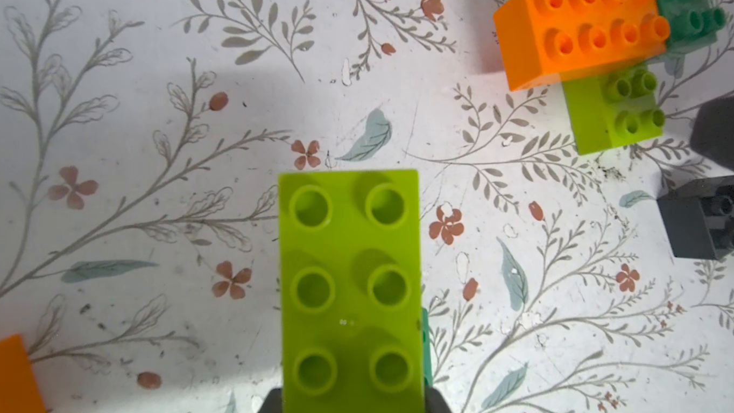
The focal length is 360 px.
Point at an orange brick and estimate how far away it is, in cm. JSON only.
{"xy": [575, 28], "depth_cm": 13.7}
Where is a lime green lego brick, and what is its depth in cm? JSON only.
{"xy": [349, 215], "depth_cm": 7.5}
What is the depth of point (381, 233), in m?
0.075
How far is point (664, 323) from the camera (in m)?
0.184
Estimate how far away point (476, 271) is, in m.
0.160
